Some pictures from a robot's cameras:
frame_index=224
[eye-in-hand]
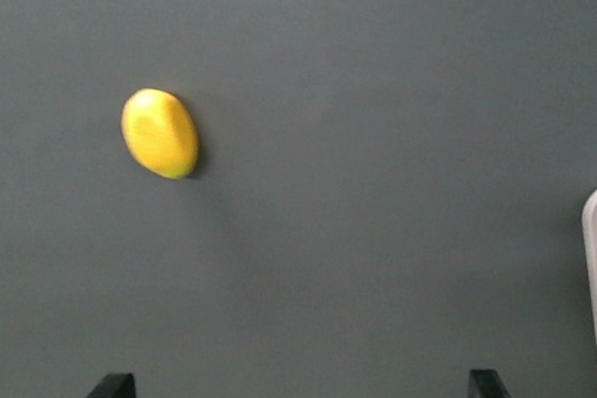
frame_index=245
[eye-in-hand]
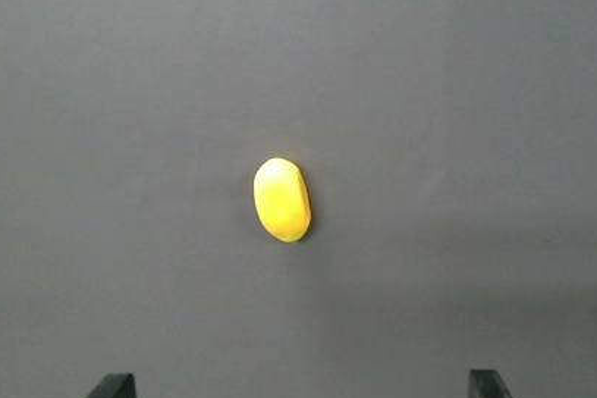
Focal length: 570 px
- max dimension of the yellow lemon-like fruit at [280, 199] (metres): 0.087
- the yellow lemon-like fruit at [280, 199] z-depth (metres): 0.554
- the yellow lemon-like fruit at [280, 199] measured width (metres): 0.055
